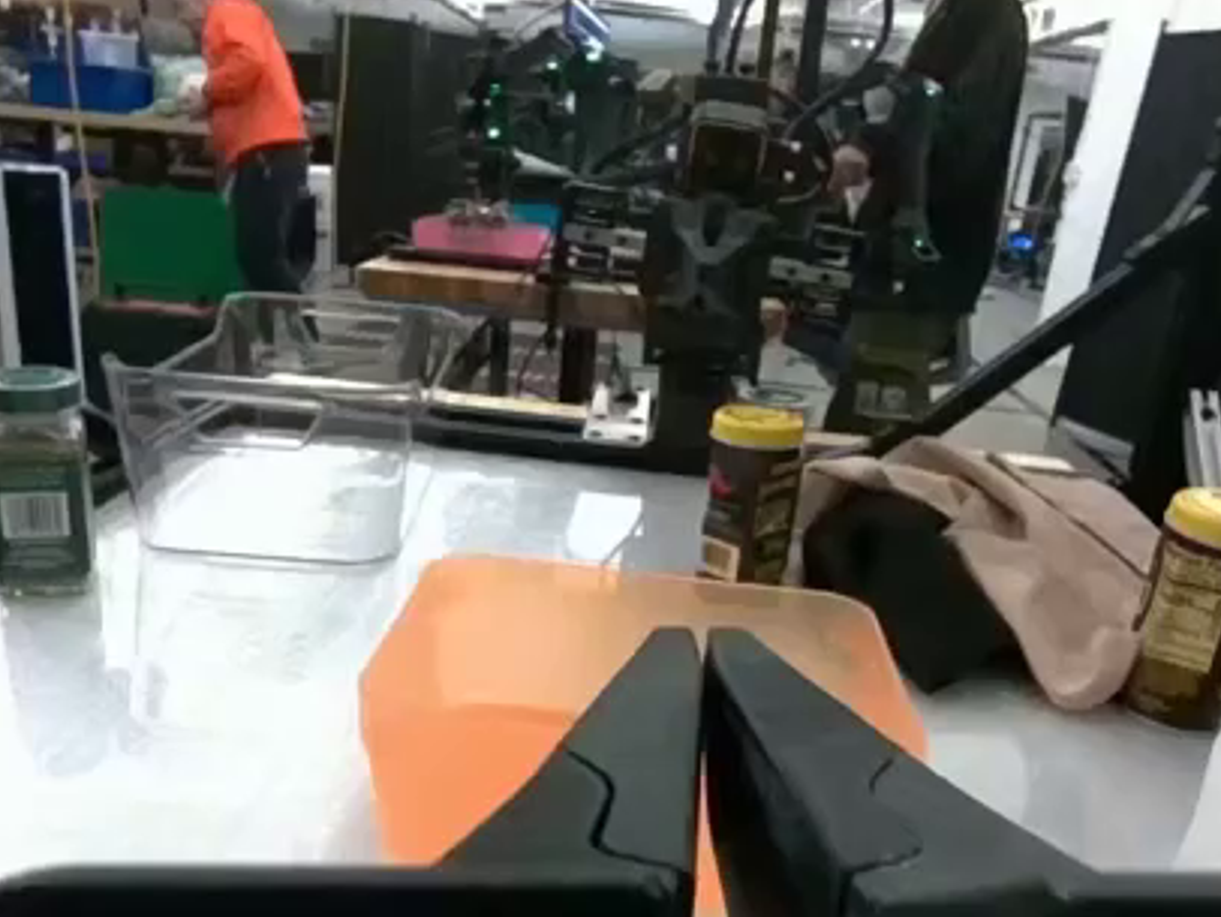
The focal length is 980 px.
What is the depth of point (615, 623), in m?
0.412
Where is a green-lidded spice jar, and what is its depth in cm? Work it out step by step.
Location: (31, 443)
Edge pixels: (24, 369), (48, 593)
Apparent size = √((48 - 24)² + (593 - 369)²) = 225 px
Actual size ≈ 11.1 cm
Distance = focal length × actual size / apparent size = 980 × 11.1 / 225 = 48.3 cm
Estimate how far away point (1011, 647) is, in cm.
51.1
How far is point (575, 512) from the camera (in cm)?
65.8
